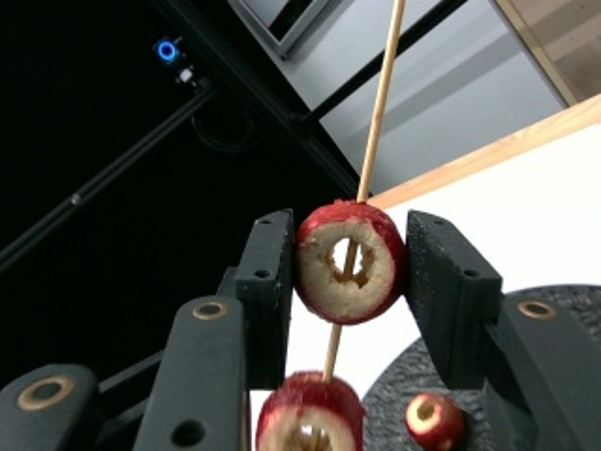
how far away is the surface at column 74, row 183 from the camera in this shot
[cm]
Roughly 114 cm.
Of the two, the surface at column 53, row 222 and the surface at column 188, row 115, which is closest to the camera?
The surface at column 53, row 222.
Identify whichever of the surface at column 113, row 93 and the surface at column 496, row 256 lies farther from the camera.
The surface at column 113, row 93.
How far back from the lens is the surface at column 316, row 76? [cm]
Roughly 155 cm.
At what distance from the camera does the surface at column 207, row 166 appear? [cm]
Roughly 137 cm.
